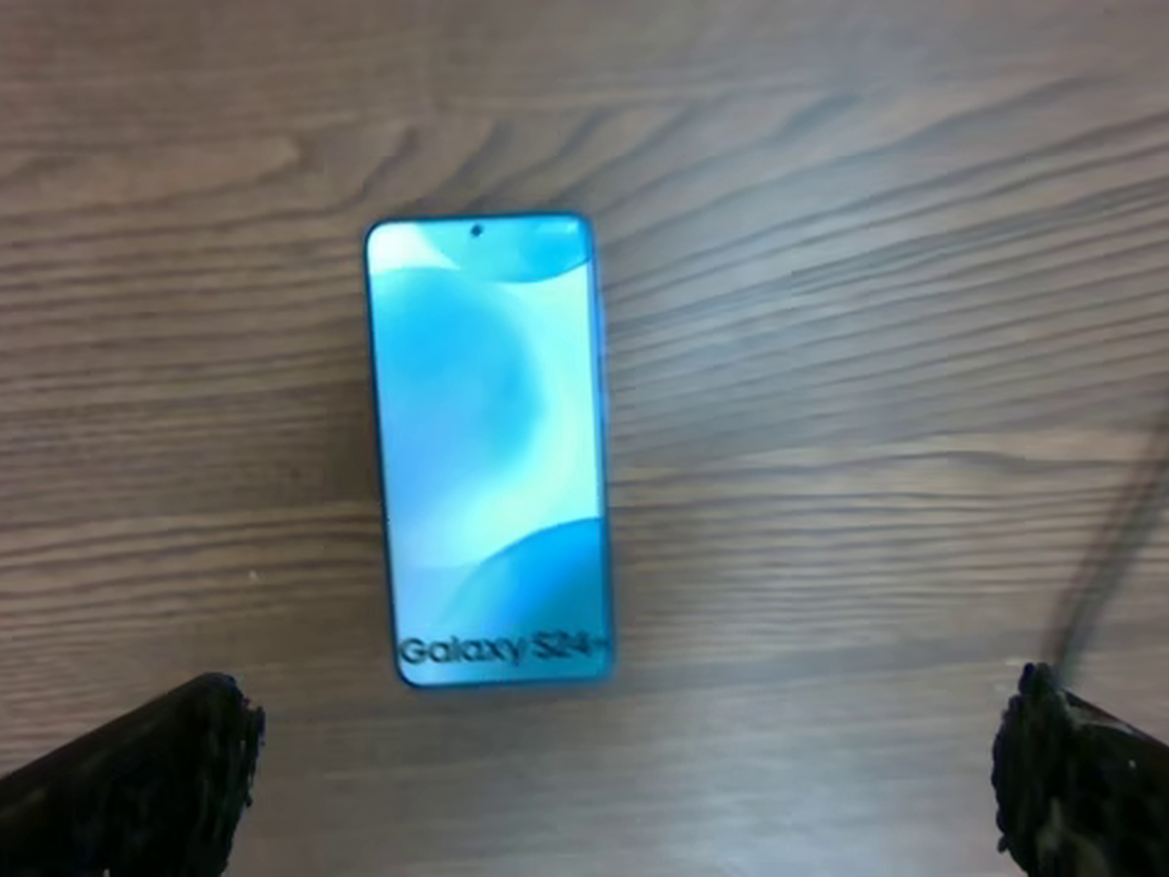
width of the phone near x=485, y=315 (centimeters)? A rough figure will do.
Approx. 7 centimetres.
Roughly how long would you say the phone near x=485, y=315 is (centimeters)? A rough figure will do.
Approx. 16 centimetres.
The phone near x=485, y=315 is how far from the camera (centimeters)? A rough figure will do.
Approx. 26 centimetres.
